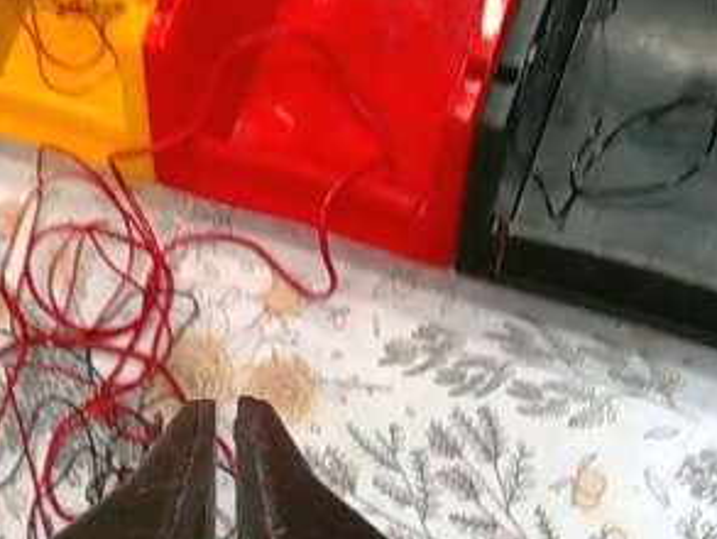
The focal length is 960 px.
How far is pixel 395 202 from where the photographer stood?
33.9cm

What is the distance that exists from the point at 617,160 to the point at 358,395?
0.129 m

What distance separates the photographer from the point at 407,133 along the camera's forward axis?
0.387m

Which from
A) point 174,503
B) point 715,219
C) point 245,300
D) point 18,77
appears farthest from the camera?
point 18,77

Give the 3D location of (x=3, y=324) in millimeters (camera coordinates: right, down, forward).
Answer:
(-159, 25, 413)

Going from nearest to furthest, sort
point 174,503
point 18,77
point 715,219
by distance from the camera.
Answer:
point 174,503, point 715,219, point 18,77

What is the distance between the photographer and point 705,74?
0.367 metres

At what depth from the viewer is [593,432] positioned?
355 mm

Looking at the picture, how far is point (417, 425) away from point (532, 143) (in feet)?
0.366

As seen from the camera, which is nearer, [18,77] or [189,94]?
[189,94]

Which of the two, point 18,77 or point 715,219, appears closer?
point 715,219

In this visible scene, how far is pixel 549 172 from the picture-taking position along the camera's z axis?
0.372 meters

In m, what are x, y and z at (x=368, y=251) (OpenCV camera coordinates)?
(0.003, -0.007, 0.385)

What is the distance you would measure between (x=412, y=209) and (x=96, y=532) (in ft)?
0.842

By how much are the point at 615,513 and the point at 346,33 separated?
0.699 feet

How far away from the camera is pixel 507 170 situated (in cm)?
32.5

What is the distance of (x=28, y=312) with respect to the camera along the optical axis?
411 mm

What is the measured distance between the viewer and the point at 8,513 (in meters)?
0.395

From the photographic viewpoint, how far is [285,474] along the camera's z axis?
10.6 cm

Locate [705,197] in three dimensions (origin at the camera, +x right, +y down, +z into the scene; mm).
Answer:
(122, -25, 359)

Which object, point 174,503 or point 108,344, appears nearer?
point 174,503

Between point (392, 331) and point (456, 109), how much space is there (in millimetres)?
102

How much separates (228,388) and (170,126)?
107mm
